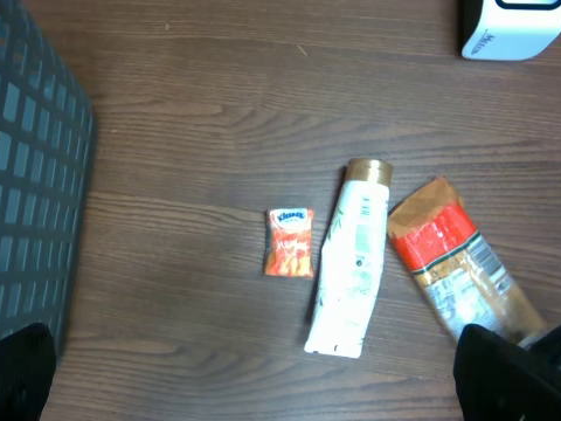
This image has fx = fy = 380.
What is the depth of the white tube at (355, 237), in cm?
39.9
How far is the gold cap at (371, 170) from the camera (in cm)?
39.7
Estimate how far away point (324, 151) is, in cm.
44.8
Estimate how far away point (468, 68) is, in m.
0.454
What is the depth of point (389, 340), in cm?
41.7
